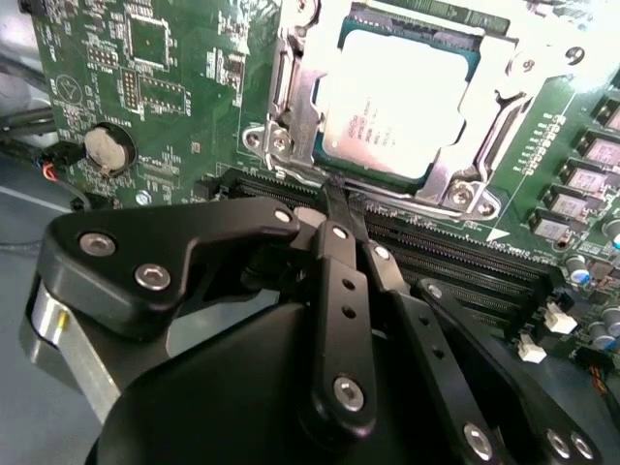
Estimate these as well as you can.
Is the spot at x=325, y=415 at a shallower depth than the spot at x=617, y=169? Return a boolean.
True
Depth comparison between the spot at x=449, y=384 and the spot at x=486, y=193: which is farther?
The spot at x=486, y=193
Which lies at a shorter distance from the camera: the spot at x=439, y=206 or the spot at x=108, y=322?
The spot at x=108, y=322
